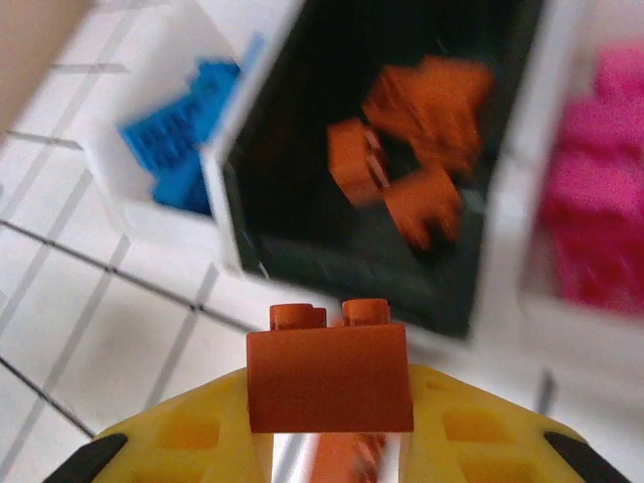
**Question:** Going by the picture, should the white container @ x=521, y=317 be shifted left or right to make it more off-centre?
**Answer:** right

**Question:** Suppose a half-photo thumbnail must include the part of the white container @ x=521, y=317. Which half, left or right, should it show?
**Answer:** right

